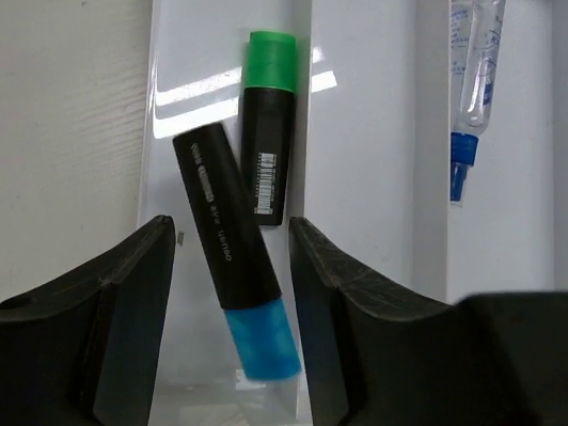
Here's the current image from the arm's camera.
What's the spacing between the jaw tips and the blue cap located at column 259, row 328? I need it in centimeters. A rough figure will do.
4
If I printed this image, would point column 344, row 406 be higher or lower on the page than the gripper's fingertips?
lower
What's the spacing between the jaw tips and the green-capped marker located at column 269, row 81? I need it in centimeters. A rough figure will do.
10
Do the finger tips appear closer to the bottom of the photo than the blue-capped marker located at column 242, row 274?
no
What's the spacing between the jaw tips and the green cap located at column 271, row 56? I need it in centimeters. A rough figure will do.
11
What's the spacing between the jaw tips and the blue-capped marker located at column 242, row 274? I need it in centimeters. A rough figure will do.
2
